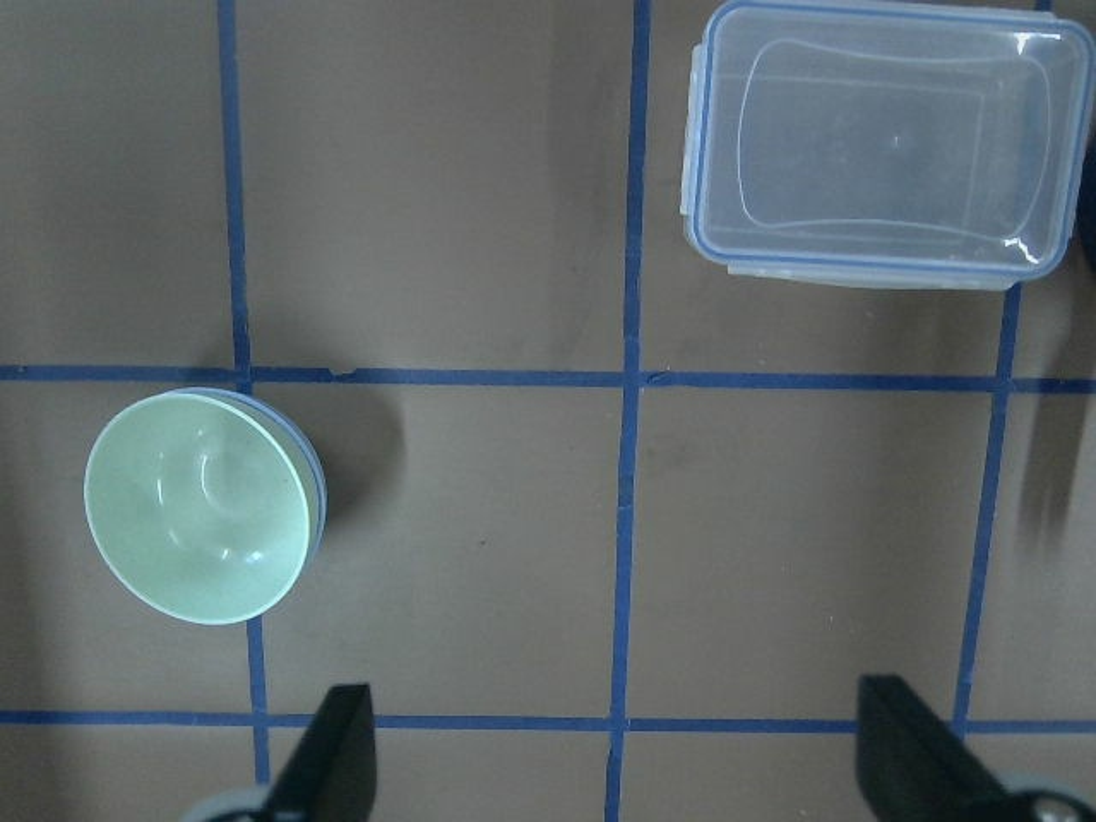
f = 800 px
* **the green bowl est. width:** 13.6 centimeters
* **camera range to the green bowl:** 50.1 centimeters
